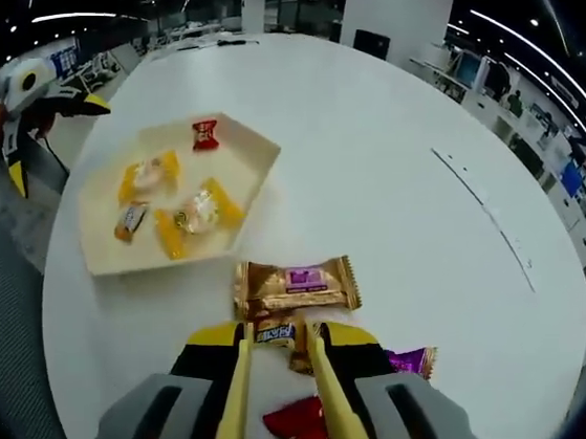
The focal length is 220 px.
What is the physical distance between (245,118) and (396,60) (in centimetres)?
268.7

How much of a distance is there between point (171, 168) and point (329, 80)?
1.466 ft

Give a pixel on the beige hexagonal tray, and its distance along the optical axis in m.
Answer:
(257, 165), 0.216 m

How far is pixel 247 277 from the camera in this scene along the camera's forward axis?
0.463 feet

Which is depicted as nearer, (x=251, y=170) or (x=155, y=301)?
(x=155, y=301)

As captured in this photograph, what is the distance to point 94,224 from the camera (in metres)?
0.155

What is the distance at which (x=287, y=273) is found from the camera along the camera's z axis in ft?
0.459

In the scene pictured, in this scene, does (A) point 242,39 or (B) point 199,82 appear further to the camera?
(A) point 242,39

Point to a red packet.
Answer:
[295,432]

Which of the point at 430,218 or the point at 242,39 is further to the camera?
the point at 242,39

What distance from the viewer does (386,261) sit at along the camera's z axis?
0.177 metres

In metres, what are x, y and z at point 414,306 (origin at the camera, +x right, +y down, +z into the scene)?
(0.101, 0.071, 0.153)

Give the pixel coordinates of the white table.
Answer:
(392, 170)

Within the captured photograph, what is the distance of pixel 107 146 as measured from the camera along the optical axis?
0.833 feet

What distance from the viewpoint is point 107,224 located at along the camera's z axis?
16.4 cm

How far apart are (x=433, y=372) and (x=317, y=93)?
0.462 meters

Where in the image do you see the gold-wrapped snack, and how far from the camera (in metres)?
[296, 287], 0.137 metres

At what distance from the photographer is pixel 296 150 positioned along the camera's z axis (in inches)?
10.13

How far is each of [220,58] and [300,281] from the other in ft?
2.599

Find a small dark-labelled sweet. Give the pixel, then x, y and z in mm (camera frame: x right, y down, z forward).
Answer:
(278, 334), at (-8, 70, 121)

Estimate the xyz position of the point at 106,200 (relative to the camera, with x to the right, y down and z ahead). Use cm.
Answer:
(-20.4, -2.3, 17.9)

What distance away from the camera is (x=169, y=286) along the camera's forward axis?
0.477ft
